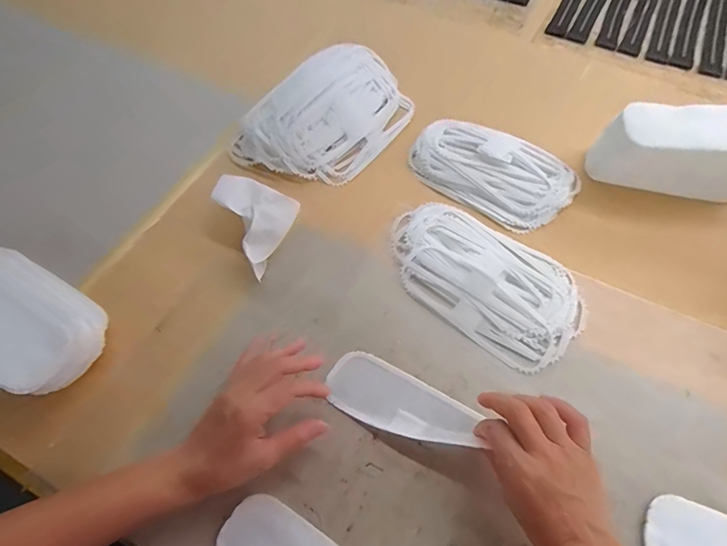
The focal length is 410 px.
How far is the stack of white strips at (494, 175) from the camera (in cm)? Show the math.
Endpoints: (420, 133), (563, 209)
Real size ≈ 21.8 cm
Apparent size = √((563 - 420)² + (209 - 133)²) = 162 px
Distance from the camera = focal length × real size / apparent size = 410 × 21.8 / 162 = 55.2 cm
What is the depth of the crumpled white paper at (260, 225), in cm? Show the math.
Endpoints: (299, 203), (256, 278)
Real size ≈ 10.8 cm
Apparent size = √((299 - 256)² + (278 - 203)²) = 86 px
Distance from the camera = focal length × real size / apparent size = 410 × 10.8 / 86 = 51.5 cm
